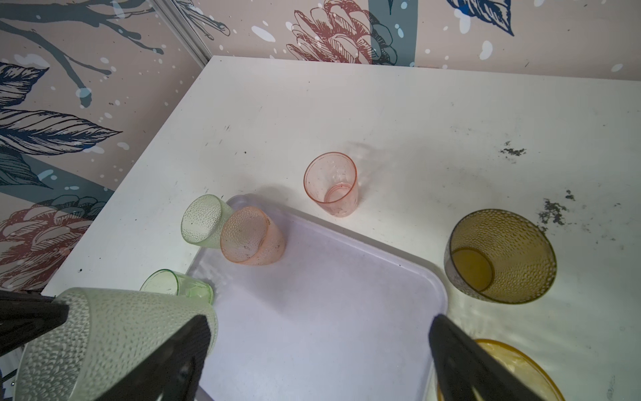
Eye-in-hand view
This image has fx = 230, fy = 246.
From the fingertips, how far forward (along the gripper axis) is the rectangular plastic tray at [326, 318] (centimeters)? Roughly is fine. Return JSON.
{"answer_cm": 14}
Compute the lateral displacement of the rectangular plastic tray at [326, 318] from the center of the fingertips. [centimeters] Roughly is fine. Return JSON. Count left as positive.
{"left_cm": -1}
